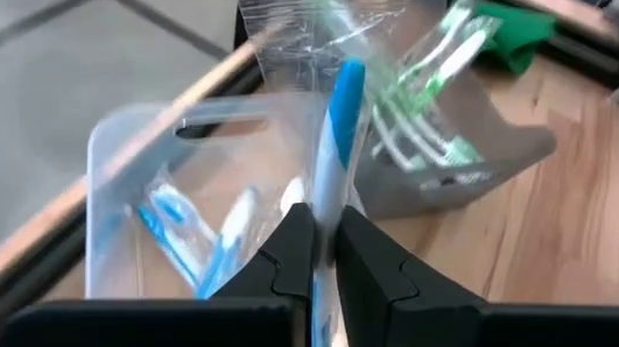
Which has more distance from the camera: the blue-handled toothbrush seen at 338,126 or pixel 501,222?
Pixel 501,222
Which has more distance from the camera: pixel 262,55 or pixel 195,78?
Pixel 195,78
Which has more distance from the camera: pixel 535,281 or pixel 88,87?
Pixel 88,87
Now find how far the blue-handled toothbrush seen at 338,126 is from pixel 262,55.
245 mm
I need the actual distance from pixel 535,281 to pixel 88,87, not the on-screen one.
1487 mm
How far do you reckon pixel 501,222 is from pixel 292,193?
176 mm
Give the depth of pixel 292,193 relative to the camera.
243 mm
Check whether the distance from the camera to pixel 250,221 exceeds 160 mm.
Yes
